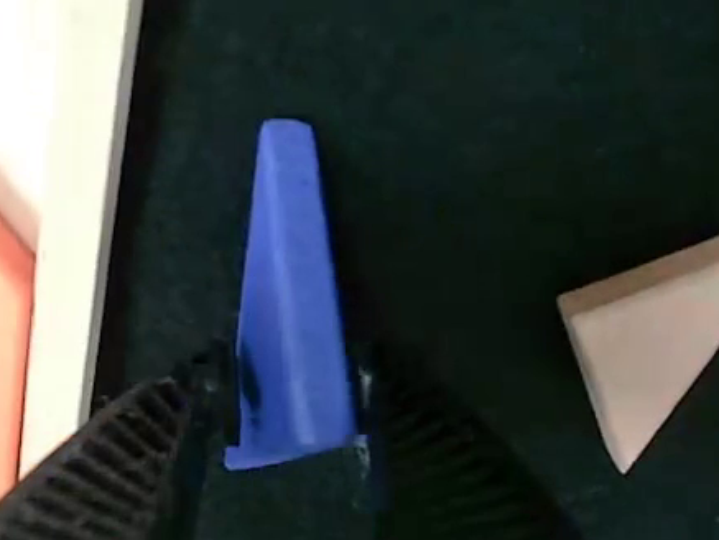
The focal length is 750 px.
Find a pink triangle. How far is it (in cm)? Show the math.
Position in the image: (680, 328)
Opposite edges: (611, 276), (714, 354)
Size in the image = sqrt((714 - 611)**2 + (354 - 276)**2) = 129 px
Real size ~ 2.0 cm
Distance from the camera = focal length * real size / size in the image = 750 * 2.0 / 129 = 11.6 cm
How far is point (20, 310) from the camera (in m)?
0.119
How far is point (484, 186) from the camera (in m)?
0.117
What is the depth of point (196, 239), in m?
0.122
